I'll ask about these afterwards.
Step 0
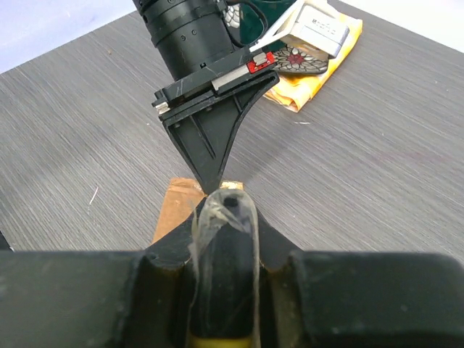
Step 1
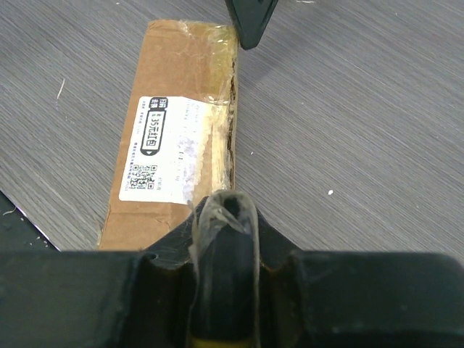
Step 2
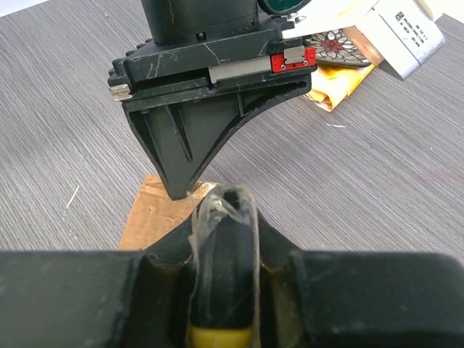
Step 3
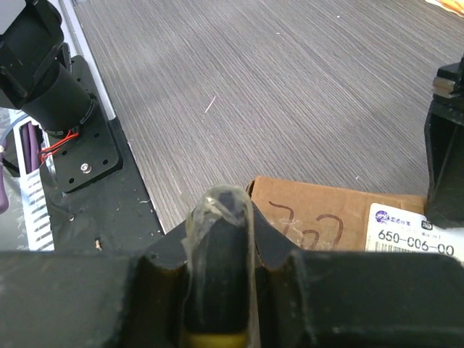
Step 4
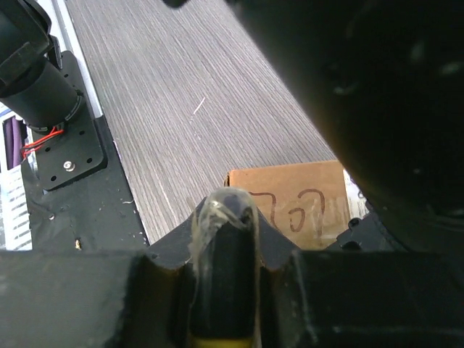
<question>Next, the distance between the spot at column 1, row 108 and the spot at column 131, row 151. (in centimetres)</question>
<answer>20.9cm.</answer>
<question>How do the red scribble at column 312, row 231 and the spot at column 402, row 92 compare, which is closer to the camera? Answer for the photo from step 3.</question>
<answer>The red scribble at column 312, row 231.</answer>
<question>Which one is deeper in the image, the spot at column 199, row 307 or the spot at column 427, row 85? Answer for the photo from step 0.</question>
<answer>The spot at column 427, row 85.</answer>
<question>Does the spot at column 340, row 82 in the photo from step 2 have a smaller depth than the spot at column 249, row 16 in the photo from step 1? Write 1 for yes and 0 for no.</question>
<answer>0</answer>
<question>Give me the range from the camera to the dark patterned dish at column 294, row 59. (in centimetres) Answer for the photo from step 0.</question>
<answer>45.4cm.</answer>
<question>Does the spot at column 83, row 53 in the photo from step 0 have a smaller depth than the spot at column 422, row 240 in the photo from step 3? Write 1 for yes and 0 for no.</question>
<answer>0</answer>
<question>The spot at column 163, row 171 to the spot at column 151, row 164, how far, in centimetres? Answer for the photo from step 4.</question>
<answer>1.8cm.</answer>
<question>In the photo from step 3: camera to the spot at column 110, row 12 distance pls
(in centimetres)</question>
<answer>42.8cm.</answer>
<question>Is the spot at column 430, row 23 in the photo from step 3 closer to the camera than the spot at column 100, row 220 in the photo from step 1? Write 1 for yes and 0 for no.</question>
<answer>0</answer>
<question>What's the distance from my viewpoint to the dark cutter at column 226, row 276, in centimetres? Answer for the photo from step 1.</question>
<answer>7.0cm.</answer>
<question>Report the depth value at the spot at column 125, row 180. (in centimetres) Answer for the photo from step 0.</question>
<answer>35.6cm.</answer>
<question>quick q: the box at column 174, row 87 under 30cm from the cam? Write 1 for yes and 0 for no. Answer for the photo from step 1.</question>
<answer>1</answer>
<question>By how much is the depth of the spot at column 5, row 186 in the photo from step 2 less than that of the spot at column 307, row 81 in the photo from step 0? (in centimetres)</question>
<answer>14.4cm.</answer>
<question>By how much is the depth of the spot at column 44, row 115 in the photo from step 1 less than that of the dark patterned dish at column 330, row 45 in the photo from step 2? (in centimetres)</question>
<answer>10.7cm.</answer>
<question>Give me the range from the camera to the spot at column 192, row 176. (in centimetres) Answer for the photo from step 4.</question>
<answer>27.4cm.</answer>
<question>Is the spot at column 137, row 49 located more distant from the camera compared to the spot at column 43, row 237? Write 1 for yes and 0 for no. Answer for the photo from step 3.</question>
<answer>1</answer>
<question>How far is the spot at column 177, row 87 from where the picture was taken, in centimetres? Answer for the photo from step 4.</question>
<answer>32.7cm.</answer>
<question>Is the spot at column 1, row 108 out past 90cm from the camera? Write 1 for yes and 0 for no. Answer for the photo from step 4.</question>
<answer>0</answer>
